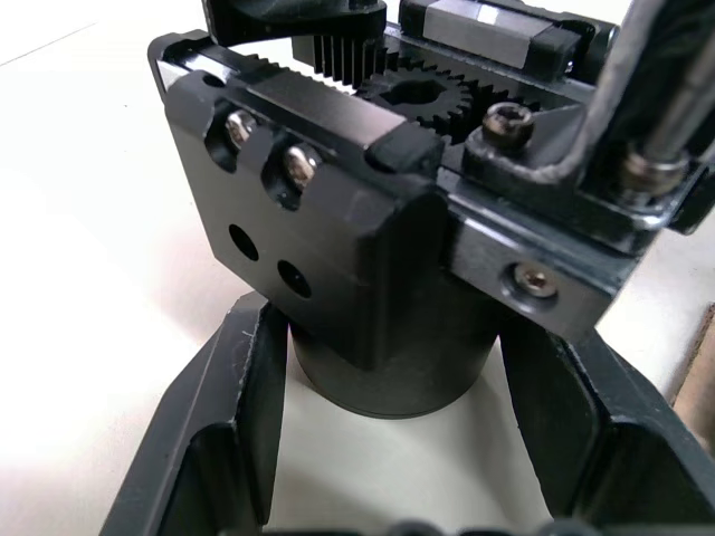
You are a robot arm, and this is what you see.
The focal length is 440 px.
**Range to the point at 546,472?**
It's 2.7 in away.

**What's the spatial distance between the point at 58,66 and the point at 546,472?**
Roughly 9.6 in in a straight line.

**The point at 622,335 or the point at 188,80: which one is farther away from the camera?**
It would be the point at 622,335.

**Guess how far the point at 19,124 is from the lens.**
Depth: 6.5 in.

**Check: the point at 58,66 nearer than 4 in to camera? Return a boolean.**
False

